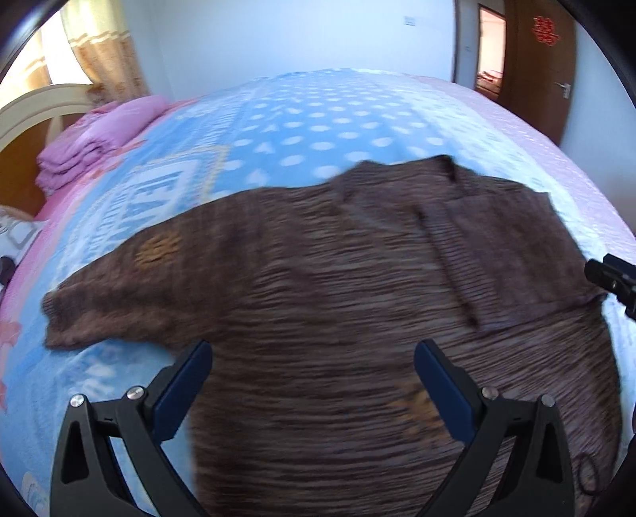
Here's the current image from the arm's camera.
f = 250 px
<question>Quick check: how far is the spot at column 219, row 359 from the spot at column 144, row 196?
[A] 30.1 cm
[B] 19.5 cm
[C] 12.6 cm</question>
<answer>[A]</answer>
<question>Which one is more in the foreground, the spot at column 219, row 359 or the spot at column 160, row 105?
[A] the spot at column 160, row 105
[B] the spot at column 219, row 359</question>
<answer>[B]</answer>
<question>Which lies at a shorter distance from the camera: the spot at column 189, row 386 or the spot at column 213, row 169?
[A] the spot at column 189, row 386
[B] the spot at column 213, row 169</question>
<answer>[A]</answer>
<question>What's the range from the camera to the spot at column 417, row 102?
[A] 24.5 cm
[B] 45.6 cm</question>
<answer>[B]</answer>
